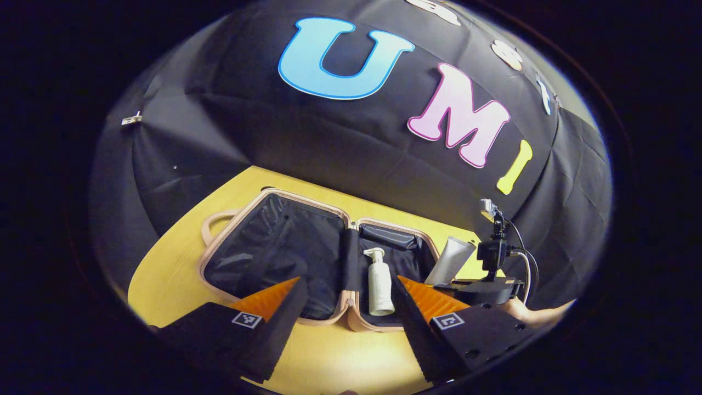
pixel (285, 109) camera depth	0.384 meters
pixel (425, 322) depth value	0.067 meters
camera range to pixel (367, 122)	0.421 meters
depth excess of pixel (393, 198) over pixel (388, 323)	0.379 meters
